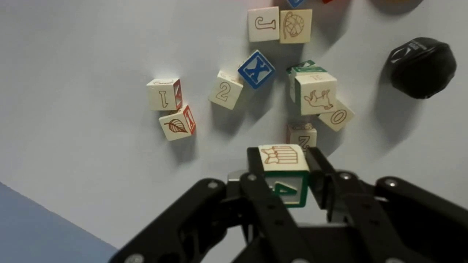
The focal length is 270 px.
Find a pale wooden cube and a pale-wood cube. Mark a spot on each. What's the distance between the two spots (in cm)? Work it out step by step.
Pale wooden cube: at (225, 94), depth ≈ 29.0 cm
Pale-wood cube: at (177, 121), depth ≈ 30.5 cm
Offset across the image ≈ 6.2 cm
Depth offset = 30.5 - 29.0 = 1.5 cm
Straight-line distance = √(offset across the image² + depth offset²) = √(6.2² + 1.5²) = 6.4 cm
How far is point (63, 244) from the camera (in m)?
0.41
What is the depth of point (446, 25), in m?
0.28
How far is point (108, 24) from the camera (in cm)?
29.7
